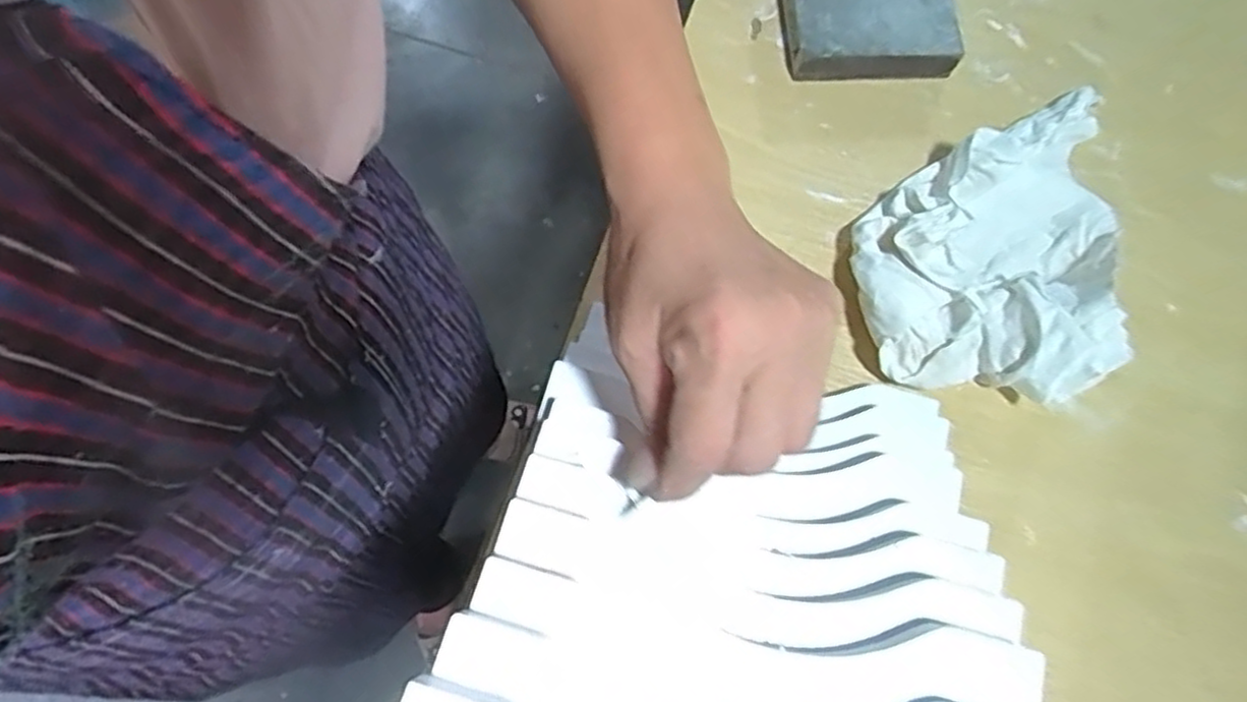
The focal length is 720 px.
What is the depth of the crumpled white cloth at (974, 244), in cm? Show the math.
Endpoints: (1059, 96), (1057, 405)
Actual span ≈ 16.9 cm
Span in the image = √((1059 − 1057)² + (405 − 96)²) = 309 px
Depth = focal length × actual span / span in the image = 720 × 16.9 / 309 = 39.4 cm
